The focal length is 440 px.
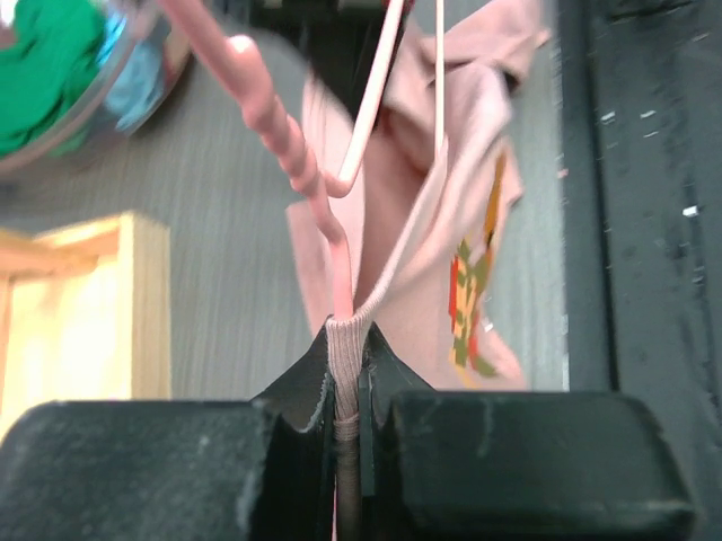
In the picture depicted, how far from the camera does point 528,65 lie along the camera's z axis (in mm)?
379

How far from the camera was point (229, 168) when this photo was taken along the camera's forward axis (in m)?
0.467

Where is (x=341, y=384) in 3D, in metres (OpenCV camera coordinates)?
(-0.005, 0.026, 0.101)

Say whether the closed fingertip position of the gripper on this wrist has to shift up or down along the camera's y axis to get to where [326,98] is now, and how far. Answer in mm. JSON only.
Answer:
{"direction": "up", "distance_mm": 118}

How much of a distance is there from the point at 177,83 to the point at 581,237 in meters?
0.468

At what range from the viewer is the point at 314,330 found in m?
0.397

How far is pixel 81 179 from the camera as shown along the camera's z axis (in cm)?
52.9

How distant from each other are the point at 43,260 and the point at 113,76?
0.646 feet

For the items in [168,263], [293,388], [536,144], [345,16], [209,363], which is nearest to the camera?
[293,388]

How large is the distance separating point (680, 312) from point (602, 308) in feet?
0.165

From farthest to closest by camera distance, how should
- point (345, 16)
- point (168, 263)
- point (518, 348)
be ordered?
point (168, 263) → point (518, 348) → point (345, 16)

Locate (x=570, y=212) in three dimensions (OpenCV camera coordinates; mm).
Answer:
(173, -50, 365)

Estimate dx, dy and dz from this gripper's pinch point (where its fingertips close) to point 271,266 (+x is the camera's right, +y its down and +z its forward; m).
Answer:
(-0.084, -0.024, 0.277)

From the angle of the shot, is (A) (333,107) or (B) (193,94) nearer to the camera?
(A) (333,107)

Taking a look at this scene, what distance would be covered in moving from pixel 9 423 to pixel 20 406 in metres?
0.021

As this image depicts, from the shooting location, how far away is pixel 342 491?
0.098 metres

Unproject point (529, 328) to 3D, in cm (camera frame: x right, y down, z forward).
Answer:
(13.2, 4.4, 34.7)

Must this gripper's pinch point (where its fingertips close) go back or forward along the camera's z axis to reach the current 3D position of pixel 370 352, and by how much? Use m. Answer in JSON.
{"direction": "back", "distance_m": 0.038}

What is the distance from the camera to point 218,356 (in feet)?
1.385

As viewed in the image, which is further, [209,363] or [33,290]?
[33,290]

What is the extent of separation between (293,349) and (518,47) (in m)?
0.322

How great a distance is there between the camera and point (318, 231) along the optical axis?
41.2 centimetres

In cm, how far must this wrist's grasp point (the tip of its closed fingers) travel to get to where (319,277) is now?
25.8

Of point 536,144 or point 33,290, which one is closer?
point 536,144

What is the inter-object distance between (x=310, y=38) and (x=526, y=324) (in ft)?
0.835

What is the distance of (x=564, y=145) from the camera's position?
379mm

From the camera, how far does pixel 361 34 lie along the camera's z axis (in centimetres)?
24.7
